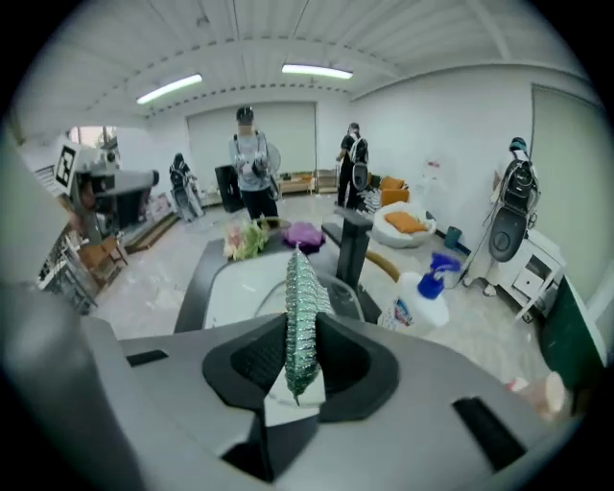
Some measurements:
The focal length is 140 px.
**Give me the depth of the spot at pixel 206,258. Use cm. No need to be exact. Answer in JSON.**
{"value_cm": 47}

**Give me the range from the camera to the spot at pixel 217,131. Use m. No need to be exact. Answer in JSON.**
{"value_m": 2.90}

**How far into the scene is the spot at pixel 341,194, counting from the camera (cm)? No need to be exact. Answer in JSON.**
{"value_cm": 299}

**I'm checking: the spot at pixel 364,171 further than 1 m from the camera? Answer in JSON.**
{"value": true}

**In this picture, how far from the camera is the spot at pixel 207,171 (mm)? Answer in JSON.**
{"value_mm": 3317}

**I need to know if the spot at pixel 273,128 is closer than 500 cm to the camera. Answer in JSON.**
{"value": true}

